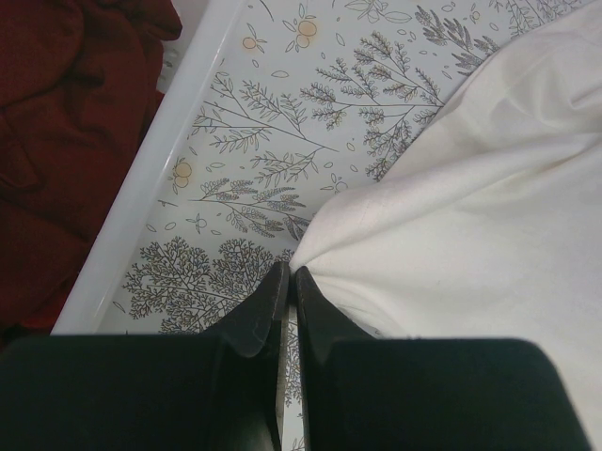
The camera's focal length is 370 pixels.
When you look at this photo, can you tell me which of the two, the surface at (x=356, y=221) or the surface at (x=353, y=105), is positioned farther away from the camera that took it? surface at (x=353, y=105)
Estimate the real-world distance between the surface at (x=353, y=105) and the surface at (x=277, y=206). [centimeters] 8.9
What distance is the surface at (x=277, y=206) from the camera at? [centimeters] 24.8
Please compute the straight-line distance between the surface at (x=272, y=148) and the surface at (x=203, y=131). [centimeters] 4.6
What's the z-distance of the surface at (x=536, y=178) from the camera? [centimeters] 26.3
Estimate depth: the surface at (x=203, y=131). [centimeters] 24.2
